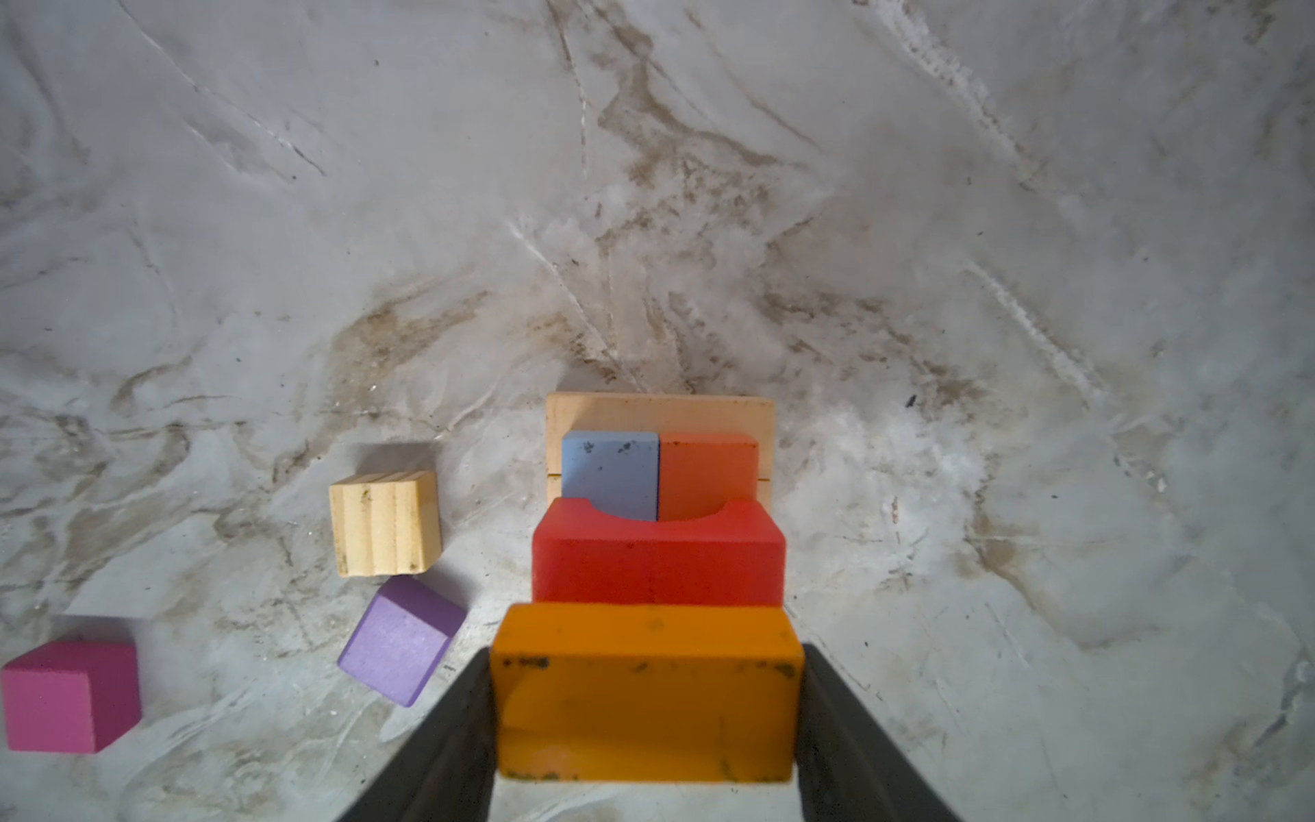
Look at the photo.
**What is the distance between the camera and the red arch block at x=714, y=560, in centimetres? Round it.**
Close to 11 centimetres.

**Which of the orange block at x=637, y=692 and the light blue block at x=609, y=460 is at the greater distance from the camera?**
That's the light blue block.

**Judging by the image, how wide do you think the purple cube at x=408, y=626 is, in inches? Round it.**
Just about 1 inch.

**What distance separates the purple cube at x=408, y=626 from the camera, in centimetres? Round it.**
16 centimetres.

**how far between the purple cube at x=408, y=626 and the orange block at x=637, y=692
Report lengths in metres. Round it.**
About 0.11 metres, straight-line.

